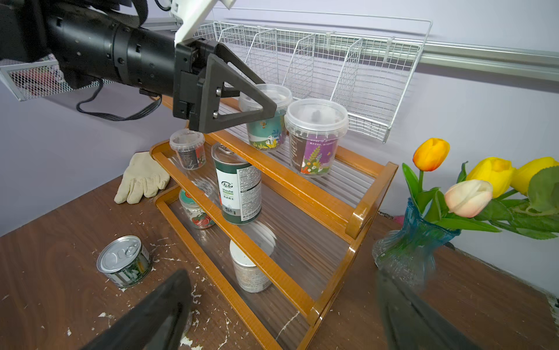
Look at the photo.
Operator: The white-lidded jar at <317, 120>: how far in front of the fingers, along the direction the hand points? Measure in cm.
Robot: 13.6 cm.
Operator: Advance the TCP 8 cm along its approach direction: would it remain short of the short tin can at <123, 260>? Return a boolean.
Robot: True
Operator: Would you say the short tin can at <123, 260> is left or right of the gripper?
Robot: Left.
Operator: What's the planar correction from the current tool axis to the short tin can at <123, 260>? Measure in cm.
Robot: Left by 31.5 cm; down by 23.4 cm.
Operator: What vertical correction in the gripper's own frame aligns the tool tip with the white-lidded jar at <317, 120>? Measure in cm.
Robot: Up by 4.1 cm.
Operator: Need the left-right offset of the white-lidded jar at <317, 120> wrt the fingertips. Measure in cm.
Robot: Right by 3.5 cm.
